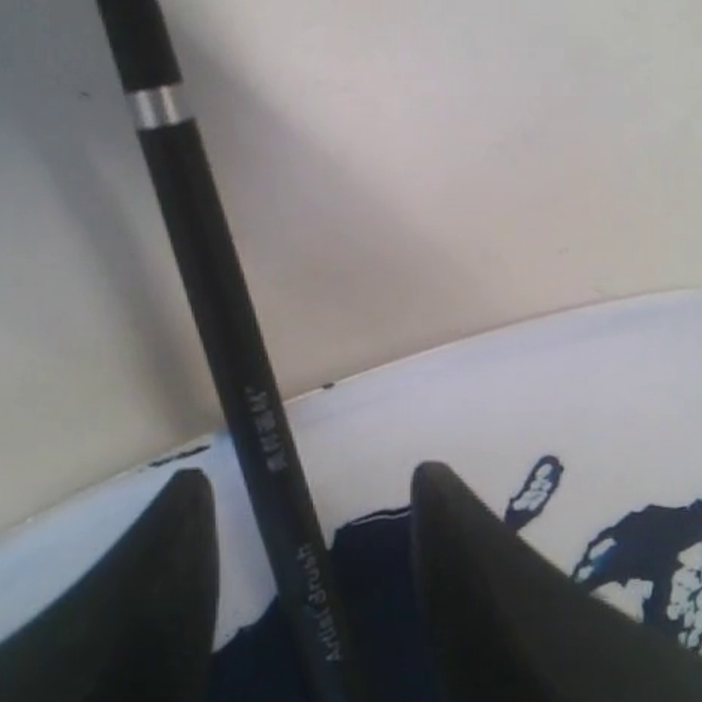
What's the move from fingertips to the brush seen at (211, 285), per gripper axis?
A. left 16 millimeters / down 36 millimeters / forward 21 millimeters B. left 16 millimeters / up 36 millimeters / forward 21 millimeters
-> B
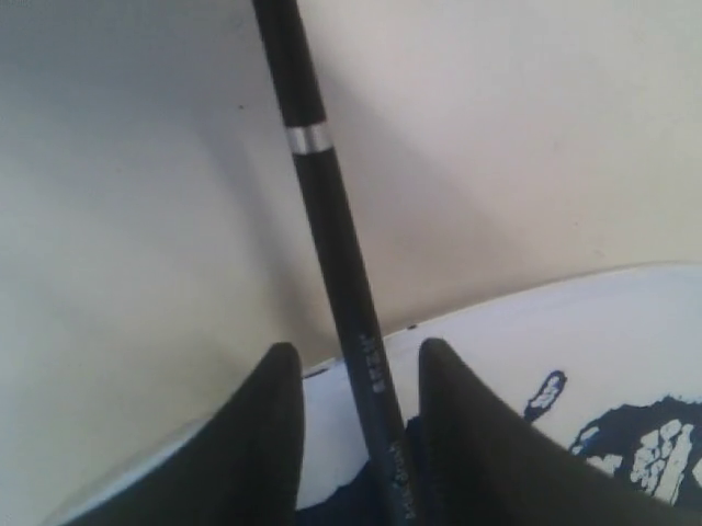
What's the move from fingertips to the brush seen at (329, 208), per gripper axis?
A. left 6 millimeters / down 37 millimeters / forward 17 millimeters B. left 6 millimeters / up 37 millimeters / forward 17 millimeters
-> B
